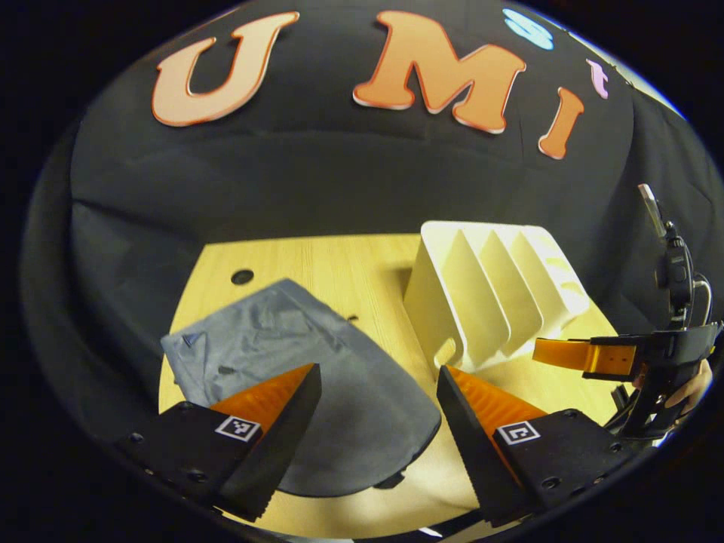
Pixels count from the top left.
the surface at x=203, y=389 depth value: 256 millimetres
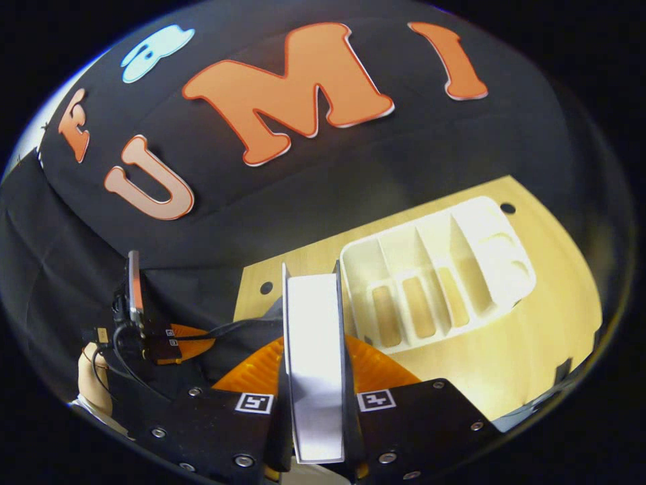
the surface at x=444, y=347 depth value: 371 millimetres
